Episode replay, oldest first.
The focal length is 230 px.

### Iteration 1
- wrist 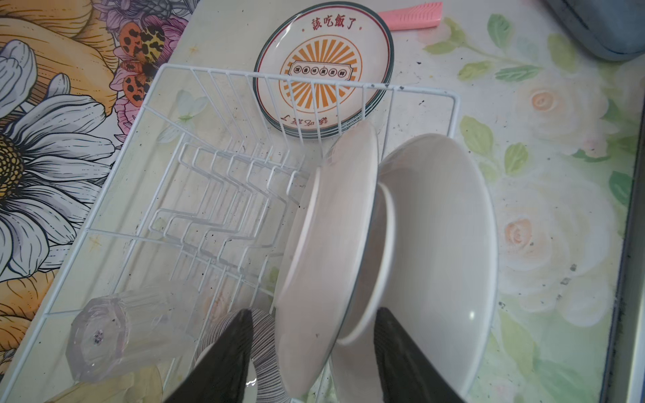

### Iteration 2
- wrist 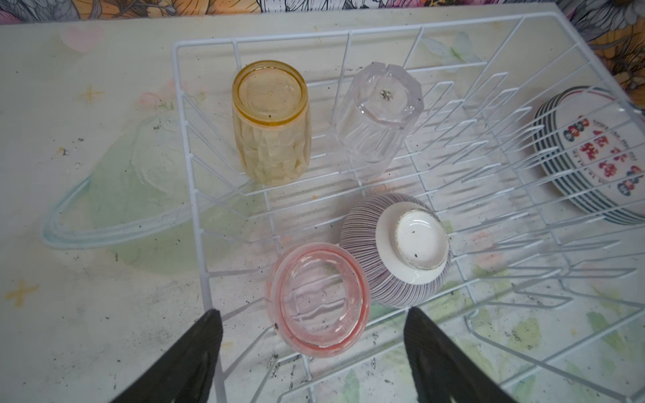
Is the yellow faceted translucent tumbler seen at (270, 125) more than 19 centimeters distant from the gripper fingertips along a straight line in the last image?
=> nope
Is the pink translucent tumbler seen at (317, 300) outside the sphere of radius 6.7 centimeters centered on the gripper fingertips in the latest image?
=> yep
